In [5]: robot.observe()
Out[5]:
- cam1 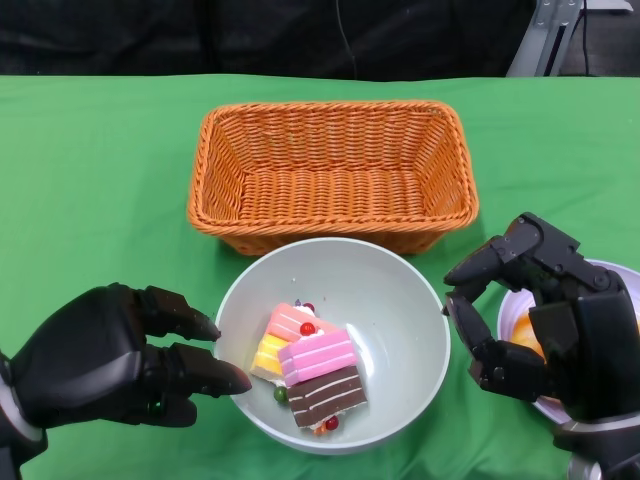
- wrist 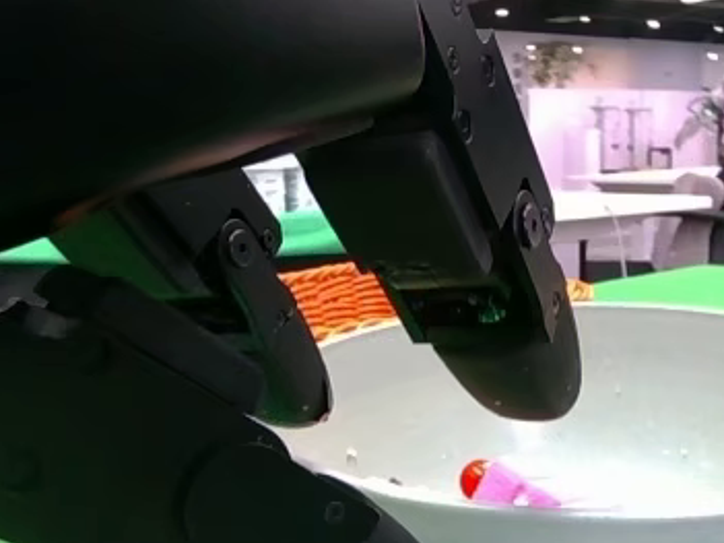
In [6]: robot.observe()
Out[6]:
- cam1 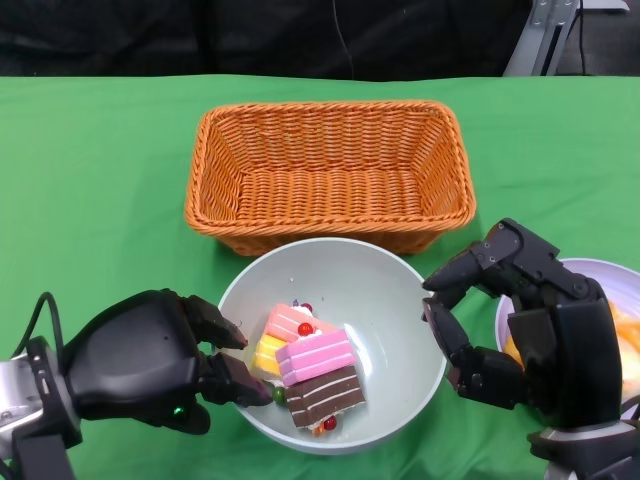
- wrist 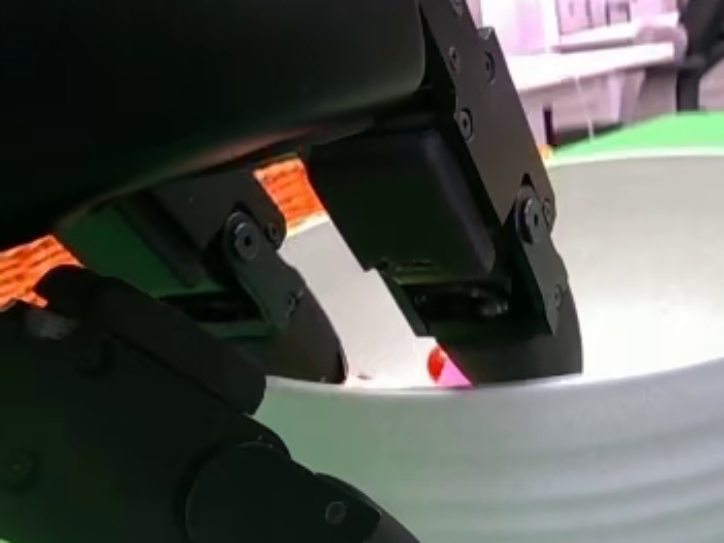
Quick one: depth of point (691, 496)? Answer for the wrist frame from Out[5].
~281 millimetres
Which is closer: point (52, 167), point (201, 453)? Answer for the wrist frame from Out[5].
point (52, 167)
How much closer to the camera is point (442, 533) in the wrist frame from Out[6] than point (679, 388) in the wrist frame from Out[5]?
136 millimetres
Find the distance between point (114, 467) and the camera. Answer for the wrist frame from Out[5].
~99 millimetres
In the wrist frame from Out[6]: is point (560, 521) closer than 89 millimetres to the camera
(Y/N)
N
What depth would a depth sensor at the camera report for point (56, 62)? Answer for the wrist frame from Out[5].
~73 millimetres
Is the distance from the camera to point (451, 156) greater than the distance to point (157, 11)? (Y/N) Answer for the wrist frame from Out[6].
Y
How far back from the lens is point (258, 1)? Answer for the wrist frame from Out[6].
~87 millimetres
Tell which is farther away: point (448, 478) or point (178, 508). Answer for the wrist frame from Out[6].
point (448, 478)
